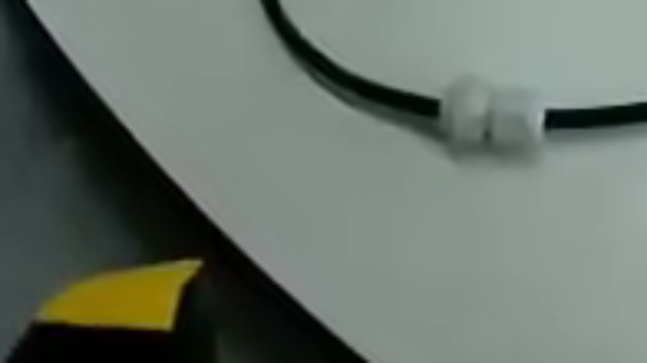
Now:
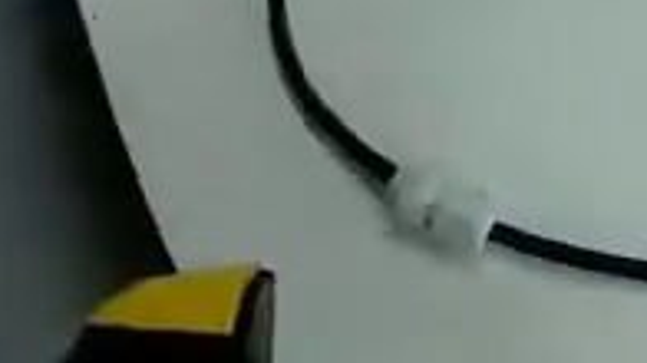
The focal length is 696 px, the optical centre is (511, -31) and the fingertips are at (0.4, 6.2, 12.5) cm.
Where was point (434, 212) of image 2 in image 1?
[490, 122]
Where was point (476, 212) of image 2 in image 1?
[527, 107]
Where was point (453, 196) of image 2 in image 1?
[503, 100]
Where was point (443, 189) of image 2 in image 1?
[492, 98]
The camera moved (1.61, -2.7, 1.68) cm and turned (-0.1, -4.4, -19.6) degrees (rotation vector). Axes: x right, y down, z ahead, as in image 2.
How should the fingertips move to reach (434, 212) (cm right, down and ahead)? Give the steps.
Match in image 1: (490, 122)
Lens distortion: too large to triangulate
Depth ≈ 19.8 cm
Right of the camera ≈ -2.3 cm
Down from the camera ≈ 7.3 cm
From the fingertips = (right, down, depth) - fingertips = (-2.3, 7.3, 19.8) - (0.4, 6.2, 12.5) = (-2.7, 1.1, 7.3) cm
Would the fingertips close on that exact spot? no
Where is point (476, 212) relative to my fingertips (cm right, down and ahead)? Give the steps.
Match in image 1: (527, 107)
Lens distortion: too large to triangulate
Depth ≈ 19.5 cm
Right of the camera ≈ -1.0 cm
Down from the camera ≈ 7.1 cm
From the fingertips = (right, down, depth) - fingertips = (-1.0, 7.1, 19.5) - (0.4, 6.2, 12.5) = (-1.4, 0.9, 7.0) cm
Would the fingertips close on that exact spot? no
